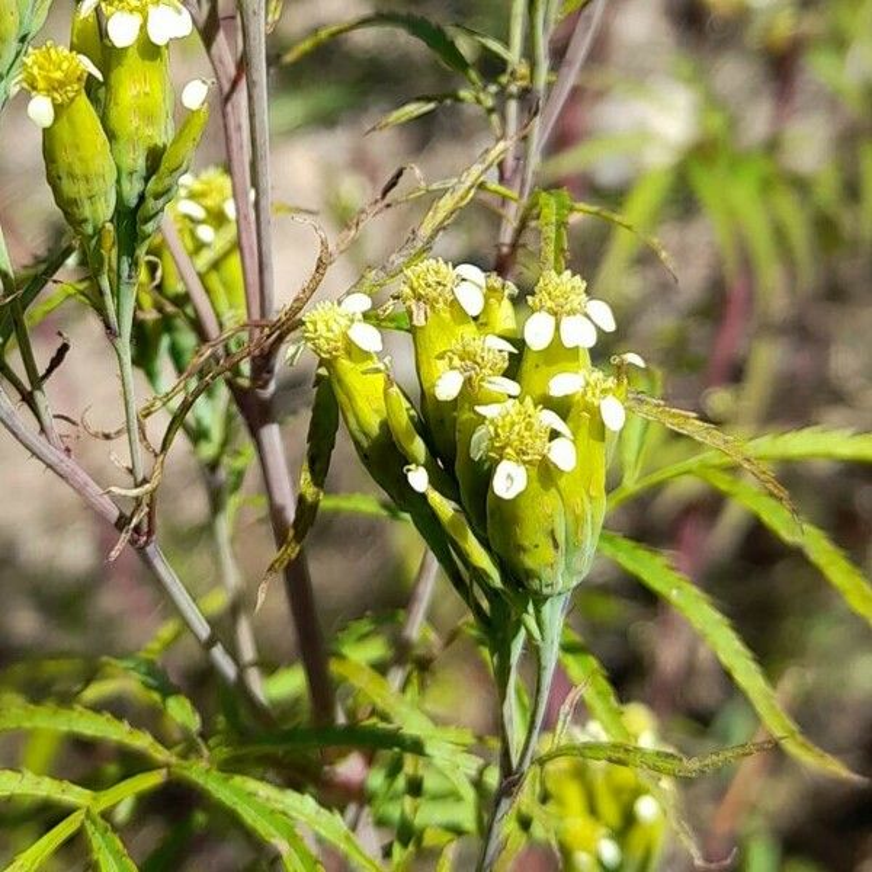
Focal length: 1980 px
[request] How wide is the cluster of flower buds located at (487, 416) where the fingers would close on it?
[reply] 1.5 cm
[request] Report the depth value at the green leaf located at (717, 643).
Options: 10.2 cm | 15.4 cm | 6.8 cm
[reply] 10.2 cm
